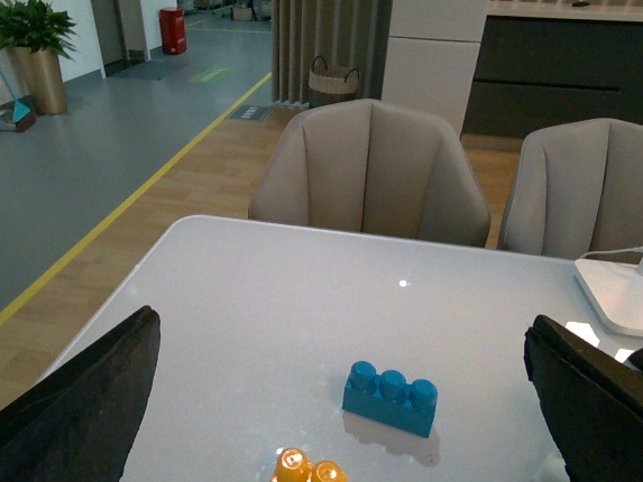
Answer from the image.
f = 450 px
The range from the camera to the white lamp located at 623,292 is 66.9 cm.
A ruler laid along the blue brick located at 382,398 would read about 9.1 cm.
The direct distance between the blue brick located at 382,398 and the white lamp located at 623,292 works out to 46.5 cm.
